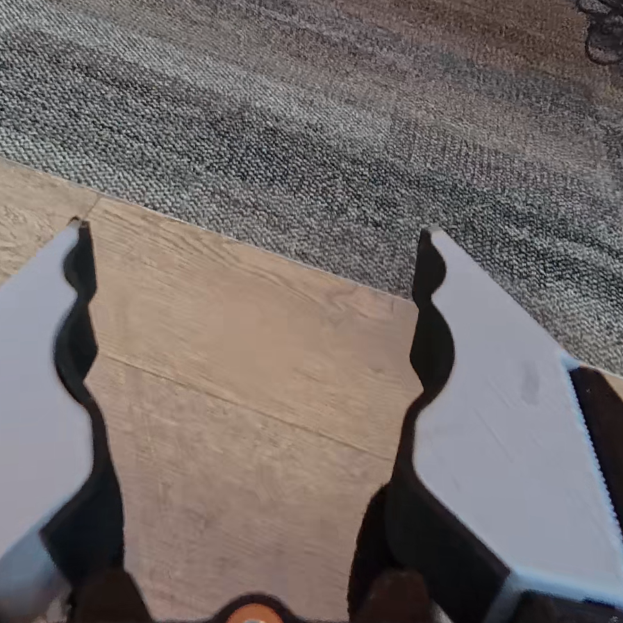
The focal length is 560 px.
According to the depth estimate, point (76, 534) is 7 centimetres from the camera.
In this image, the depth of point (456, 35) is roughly 94 centimetres.
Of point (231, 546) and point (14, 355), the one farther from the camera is point (231, 546).
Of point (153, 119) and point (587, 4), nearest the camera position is point (153, 119).
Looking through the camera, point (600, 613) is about 6 centimetres away.
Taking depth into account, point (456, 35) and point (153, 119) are 58 centimetres apart.
